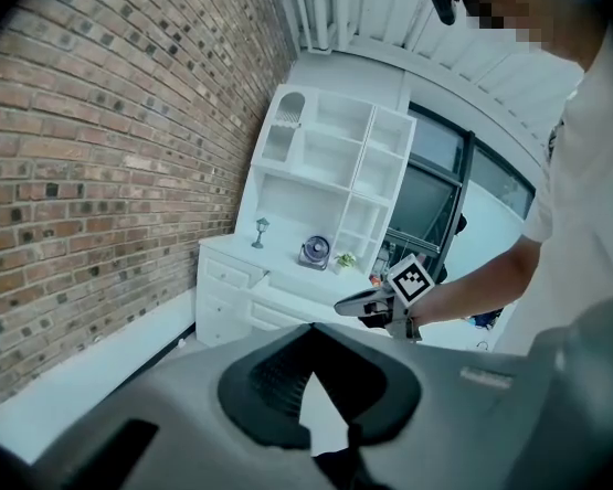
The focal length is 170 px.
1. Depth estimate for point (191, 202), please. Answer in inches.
About 32.1 inches
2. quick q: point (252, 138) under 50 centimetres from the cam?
No
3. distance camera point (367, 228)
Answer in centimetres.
About 131.6 centimetres
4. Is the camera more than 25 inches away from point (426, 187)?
Yes
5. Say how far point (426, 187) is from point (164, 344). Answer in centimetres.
About 261.4 centimetres
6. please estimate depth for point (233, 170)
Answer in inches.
About 42.9 inches
